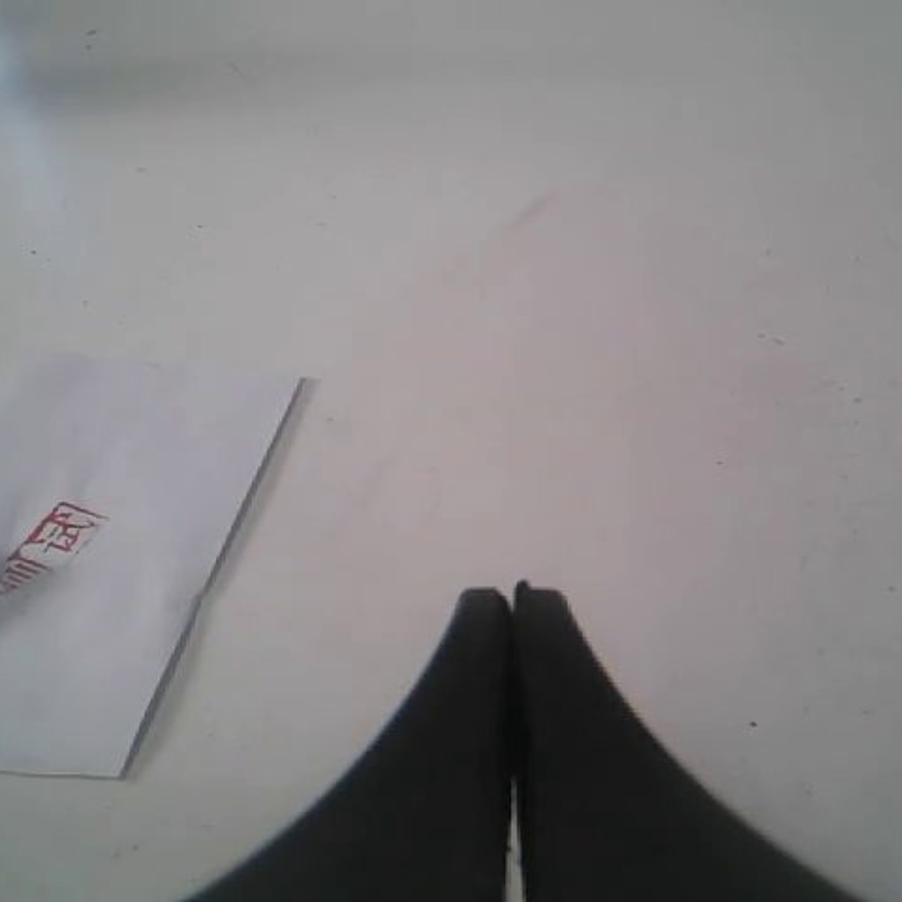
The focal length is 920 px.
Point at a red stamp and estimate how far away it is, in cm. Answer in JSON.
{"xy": [70, 527], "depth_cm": 26.8}
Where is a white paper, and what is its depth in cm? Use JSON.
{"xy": [98, 493], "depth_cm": 27.7}
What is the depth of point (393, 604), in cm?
24.9
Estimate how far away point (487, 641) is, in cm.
9.9
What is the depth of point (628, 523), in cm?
27.3
